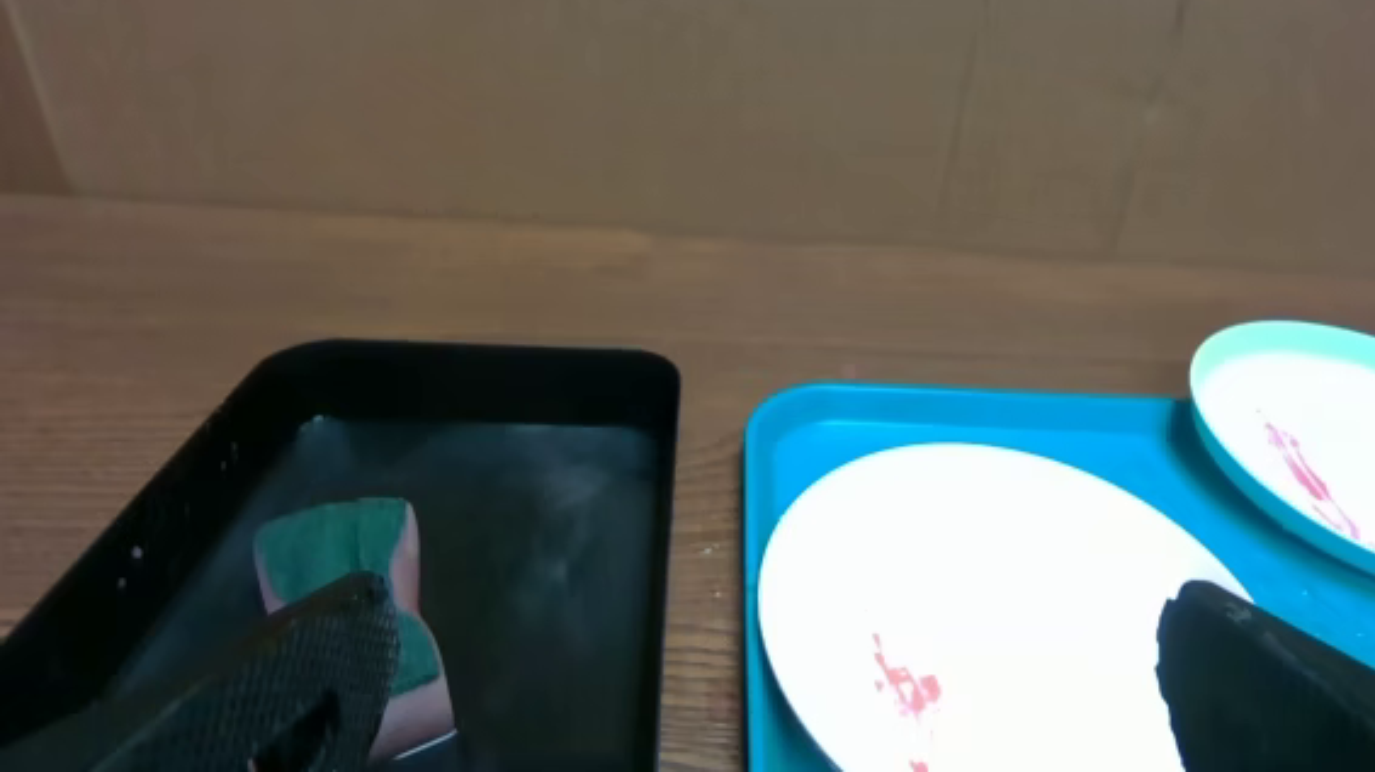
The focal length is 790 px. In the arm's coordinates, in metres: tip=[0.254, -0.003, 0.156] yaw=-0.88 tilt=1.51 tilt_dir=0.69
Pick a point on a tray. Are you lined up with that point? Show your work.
Tray: pixel (1121, 435)
Going straight down, the gripper lands: below the image
Error right in the image ≈ 0.195 m
Error up in the image ≈ 0.272 m
Image right, in the arm's axes = (cos(yaw), sin(yaw)) = (cos(-0.88), sin(-0.88)) = (0.637, -0.771)
Image up, in the arm's axes = (-sin(yaw), cos(yaw)) = (0.771, 0.637)
Move = error right × image right + error up × image up = 0.195 × (0.637, -0.771) + 0.272 × (0.771, 0.637) = (0.334, 0.023) m
New position = tip + move = (0.254, -0.003) + (0.334, 0.023) = (0.588, 0.020) m
Length of the move = √(0.334² + 0.023²) = 0.335 m
Lined up (within 0.02 m)? 0.335 ≥ 0.02, so no
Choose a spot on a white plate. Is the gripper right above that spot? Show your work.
White plate: pixel (975, 574)
Going straight down, the gripper lands: below the image
Error right in the image ≈ 0.094 m
Error up in the image ≈ 0.164 m
Image right, in the arm's axes = (cos(yaw), sin(yaw)) = (cos(-0.88), sin(-0.88)) = (0.637, -0.771)
Image up, in the arm's axes = (-sin(yaw), cos(yaw)) = (0.771, 0.637)
Move = error right × image right + error up × image up = 0.094 × (0.637, -0.771) + 0.164 × (0.771, 0.637) = (0.186, 0.032) m
New position = tip + move = (0.254, -0.003) + (0.186, 0.032) = (0.440, 0.029) m
Length of the move = √(0.186² + 0.032²) = 0.189 m
Lined up (within 0.02 m)? 0.189 ≥ 0.02, so no
